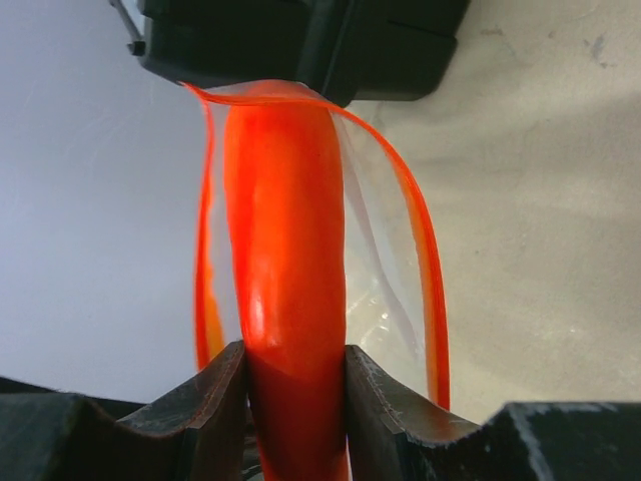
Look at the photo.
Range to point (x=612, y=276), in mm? That's 238mm.
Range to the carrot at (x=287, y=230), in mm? That's 123mm.
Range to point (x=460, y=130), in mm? That's 313mm.
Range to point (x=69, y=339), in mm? That's 587mm.
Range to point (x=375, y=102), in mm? That's 386mm.
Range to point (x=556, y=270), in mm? That's 264mm.
